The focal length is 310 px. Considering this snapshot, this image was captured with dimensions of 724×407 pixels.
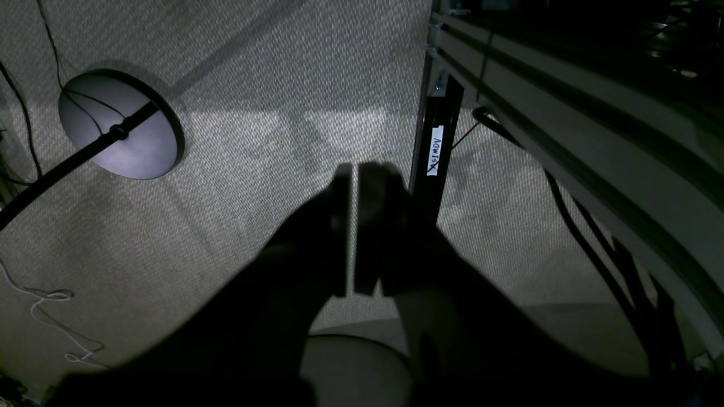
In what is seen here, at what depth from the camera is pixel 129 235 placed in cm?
39.7

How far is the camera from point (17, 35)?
26.7 centimetres

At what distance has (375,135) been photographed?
33.0 cm

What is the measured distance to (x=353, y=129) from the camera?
32.7 cm

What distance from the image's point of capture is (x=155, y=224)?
0.39 meters
